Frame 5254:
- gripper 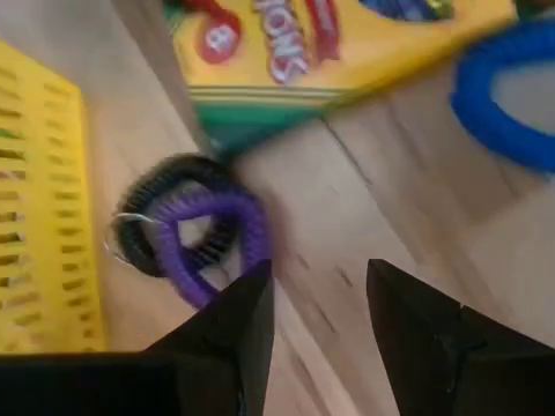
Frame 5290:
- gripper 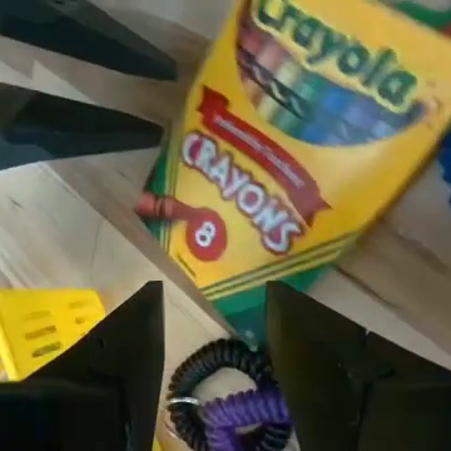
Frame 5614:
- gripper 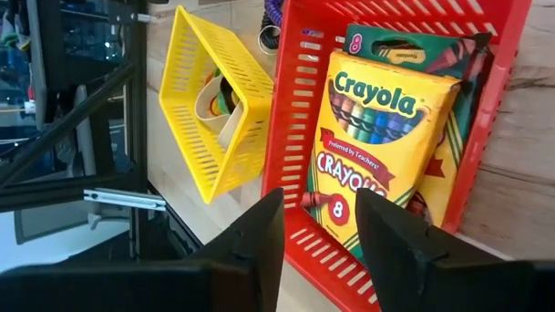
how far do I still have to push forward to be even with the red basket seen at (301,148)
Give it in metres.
The red basket seen at (301,148): 0.086 m.
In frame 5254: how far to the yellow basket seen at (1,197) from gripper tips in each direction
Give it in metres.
It needs 0.106 m left, 0.016 m up and 0.020 m forward.
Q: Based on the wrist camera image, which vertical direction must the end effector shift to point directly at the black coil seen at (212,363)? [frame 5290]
Direction: down.
